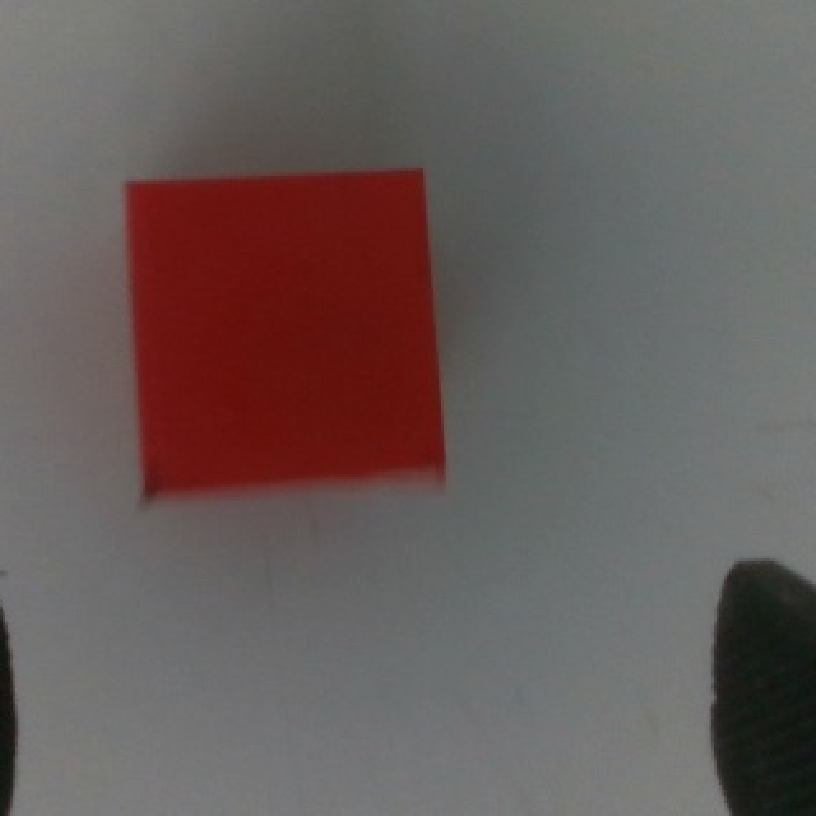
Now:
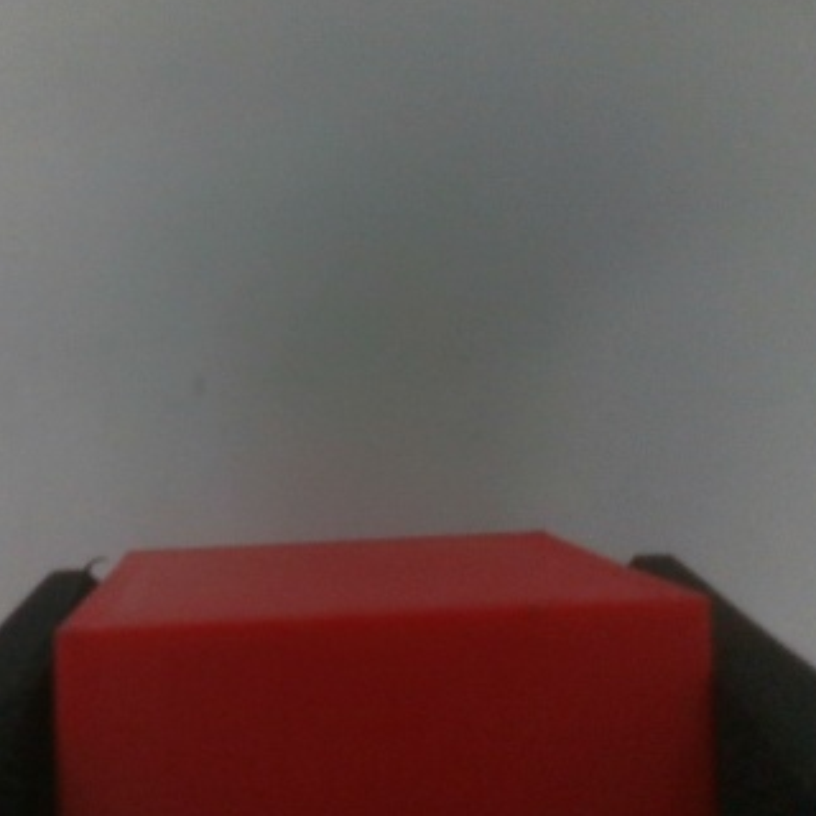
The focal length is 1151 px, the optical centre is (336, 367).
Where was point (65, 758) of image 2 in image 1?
on the gripper
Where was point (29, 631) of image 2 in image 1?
on the gripper
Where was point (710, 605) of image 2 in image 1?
on the gripper
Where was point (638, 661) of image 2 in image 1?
on the gripper
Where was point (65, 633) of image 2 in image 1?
on the gripper
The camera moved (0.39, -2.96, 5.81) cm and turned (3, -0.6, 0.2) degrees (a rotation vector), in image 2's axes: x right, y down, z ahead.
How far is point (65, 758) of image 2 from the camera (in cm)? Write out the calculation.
Same point in image 1: it moves with the camera, so can't triangulate
Depth by eye ≈ 9.6 cm
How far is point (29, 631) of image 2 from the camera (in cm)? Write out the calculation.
Same point in image 1: it moves with the camera, so can't triangulate
Depth by eye ≈ 10.2 cm
